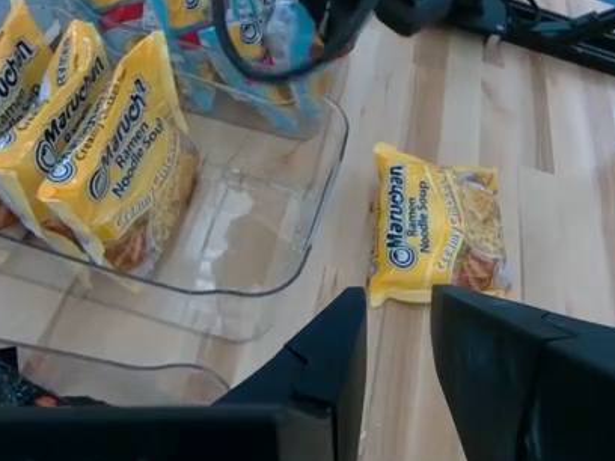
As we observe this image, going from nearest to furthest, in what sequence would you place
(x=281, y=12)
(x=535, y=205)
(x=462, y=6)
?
(x=281, y=12)
(x=535, y=205)
(x=462, y=6)

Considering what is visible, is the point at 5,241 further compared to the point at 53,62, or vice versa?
the point at 5,241

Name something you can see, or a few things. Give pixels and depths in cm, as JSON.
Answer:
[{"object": "yellow packets", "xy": [62, 139], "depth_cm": 31.3}]

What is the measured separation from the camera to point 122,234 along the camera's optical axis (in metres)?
0.327

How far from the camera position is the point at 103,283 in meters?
0.372

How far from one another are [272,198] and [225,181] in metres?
0.044

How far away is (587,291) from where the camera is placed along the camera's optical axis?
429 millimetres

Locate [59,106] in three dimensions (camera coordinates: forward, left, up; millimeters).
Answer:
(319, 154, 78)

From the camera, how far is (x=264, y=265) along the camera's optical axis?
0.399m

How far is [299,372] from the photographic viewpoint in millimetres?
67

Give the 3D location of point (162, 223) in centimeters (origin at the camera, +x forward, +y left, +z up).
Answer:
(37.0, 10.6, 0.5)

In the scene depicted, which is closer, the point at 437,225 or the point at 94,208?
the point at 94,208

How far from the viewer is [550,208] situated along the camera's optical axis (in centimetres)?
47.9

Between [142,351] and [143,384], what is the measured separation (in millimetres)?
23

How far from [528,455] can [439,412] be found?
31.8 cm

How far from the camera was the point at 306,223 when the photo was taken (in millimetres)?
427

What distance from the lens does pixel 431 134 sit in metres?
0.510

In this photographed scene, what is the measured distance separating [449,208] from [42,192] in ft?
0.983
